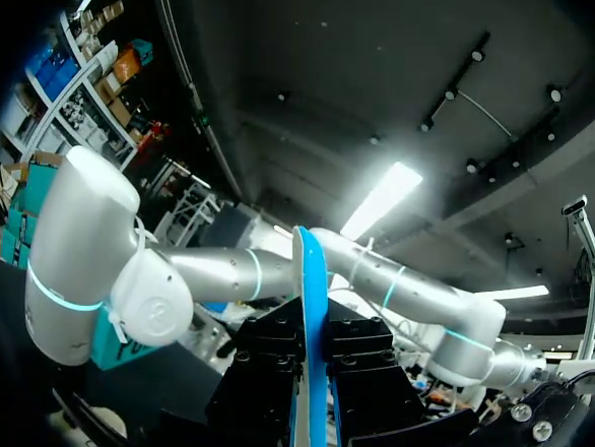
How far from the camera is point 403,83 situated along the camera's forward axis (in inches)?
57.28

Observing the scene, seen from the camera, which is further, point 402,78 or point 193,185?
point 193,185

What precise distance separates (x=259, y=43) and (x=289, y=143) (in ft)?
5.440

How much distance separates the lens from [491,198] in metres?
1.461

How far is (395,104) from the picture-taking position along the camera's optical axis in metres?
1.702

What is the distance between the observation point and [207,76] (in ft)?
6.732

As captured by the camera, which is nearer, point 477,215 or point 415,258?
point 477,215

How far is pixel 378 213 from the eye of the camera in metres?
2.682

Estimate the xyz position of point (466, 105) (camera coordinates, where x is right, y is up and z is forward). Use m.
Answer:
(1.434, 1.035, 1.204)

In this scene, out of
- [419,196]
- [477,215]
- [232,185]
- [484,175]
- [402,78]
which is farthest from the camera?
[232,185]

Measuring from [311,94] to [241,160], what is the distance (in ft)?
6.729

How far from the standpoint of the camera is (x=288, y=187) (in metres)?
4.466

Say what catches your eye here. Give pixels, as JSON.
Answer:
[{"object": "insole", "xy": [310, 277]}]

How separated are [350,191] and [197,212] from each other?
286.9cm

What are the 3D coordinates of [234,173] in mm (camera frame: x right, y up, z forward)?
(-1306, 1021, 4184)

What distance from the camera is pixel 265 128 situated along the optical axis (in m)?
3.128

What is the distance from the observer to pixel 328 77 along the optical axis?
6.080ft

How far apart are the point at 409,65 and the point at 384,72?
267 millimetres
